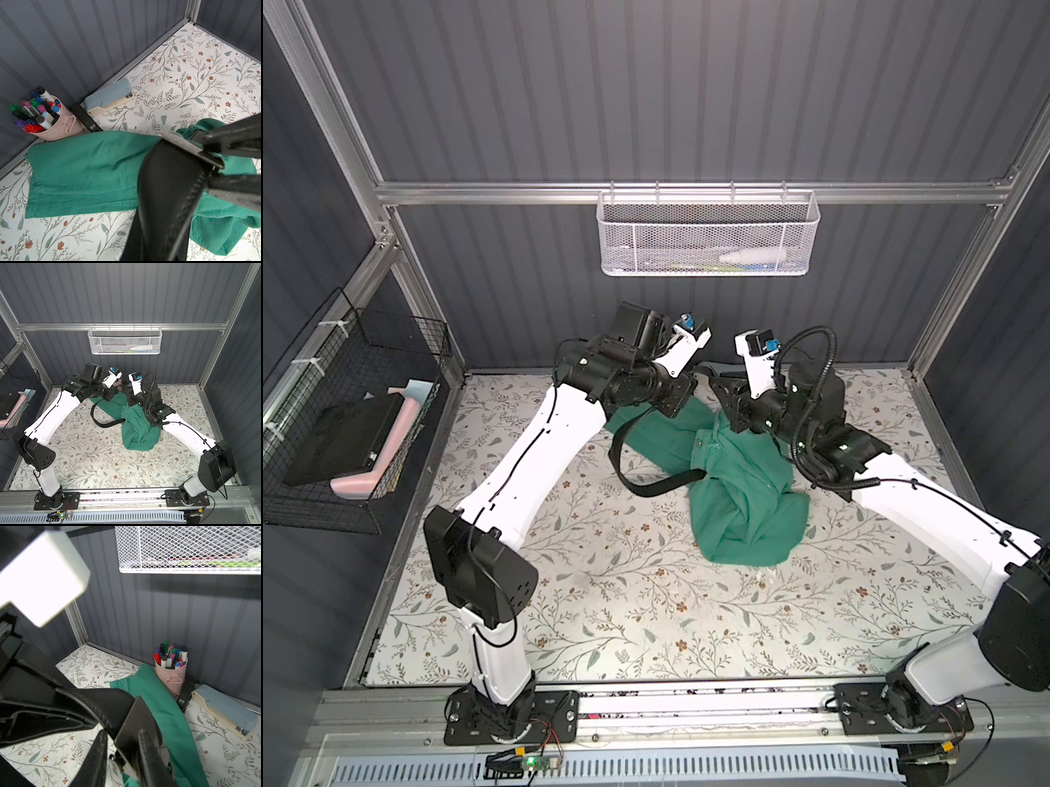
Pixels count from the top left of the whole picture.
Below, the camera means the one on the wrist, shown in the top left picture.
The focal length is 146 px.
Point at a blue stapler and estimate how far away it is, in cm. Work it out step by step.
Position in the image: (108, 96)
Edges: (85, 108), (131, 87)
Size in pixels = sqrt((131 - 85)^2 + (108 - 87)^2) = 51 px
True size: about 14.6 cm
Depth = focal length * true size / size in pixels = 146 * 14.6 / 51 = 41.8 cm
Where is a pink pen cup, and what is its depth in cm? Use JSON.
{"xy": [53, 126], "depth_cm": 31.8}
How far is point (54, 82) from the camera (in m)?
0.384
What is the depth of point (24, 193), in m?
0.374
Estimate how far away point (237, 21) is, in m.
0.547
